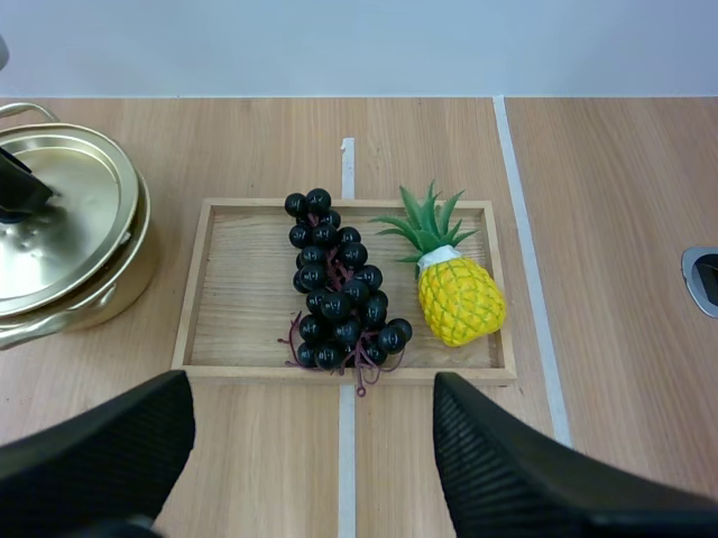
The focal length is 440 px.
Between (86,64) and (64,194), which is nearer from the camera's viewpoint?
(64,194)

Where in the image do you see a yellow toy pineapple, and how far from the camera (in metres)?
[459, 296], 0.311 metres

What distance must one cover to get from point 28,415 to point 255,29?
381mm

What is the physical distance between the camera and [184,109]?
0.468 metres

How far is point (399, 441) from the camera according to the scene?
1.082ft

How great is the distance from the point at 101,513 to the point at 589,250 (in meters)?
0.415

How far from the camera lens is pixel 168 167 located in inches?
17.17

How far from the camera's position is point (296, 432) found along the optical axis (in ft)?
1.091

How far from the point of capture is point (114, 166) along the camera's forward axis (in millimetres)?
346

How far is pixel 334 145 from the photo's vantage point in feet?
1.469

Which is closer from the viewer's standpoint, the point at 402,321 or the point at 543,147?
the point at 402,321

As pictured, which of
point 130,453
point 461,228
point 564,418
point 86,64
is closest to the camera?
point 130,453

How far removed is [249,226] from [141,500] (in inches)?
12.81

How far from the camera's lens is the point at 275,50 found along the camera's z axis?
422 millimetres

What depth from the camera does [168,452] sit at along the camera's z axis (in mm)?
103

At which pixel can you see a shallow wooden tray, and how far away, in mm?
(193,294), 355 mm

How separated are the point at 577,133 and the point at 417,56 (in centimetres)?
18.6

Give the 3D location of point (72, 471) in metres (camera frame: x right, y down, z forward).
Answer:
(-0.047, 0.033, 0.071)

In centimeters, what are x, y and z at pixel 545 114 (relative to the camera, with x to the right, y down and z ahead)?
(19.8, -17.1, 46.5)
